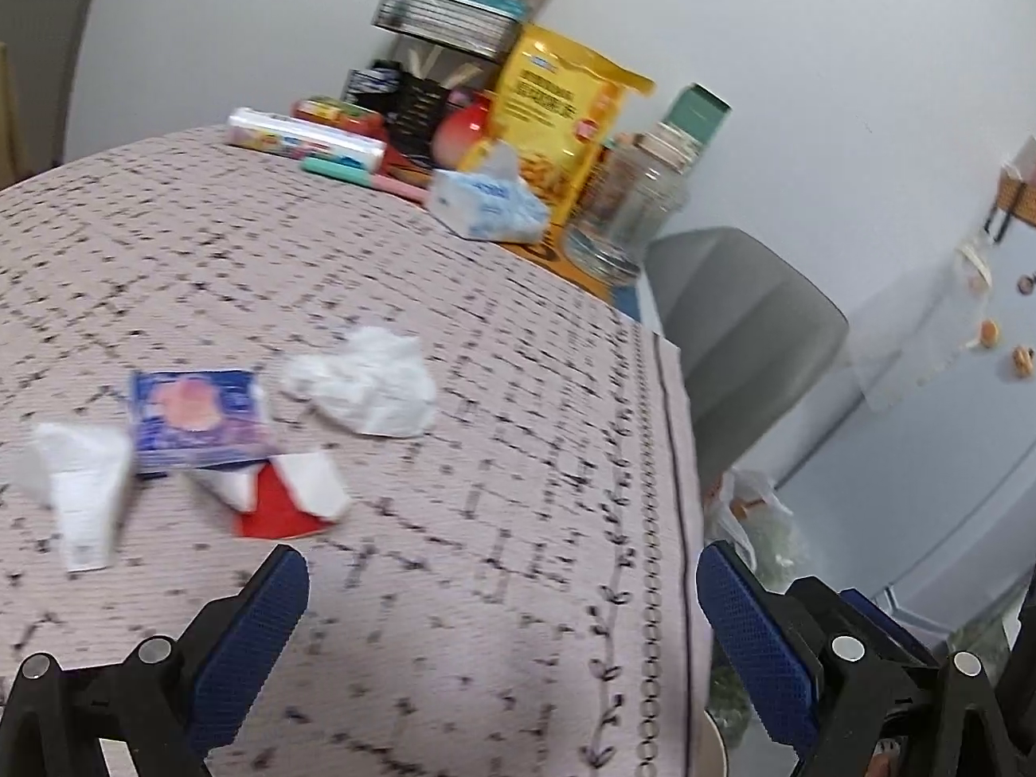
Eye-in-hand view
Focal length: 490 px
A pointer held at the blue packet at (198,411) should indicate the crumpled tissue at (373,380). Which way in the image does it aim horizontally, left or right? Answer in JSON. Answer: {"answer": "right"}
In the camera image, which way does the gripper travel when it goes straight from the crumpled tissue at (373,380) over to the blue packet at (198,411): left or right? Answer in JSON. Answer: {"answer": "left"}
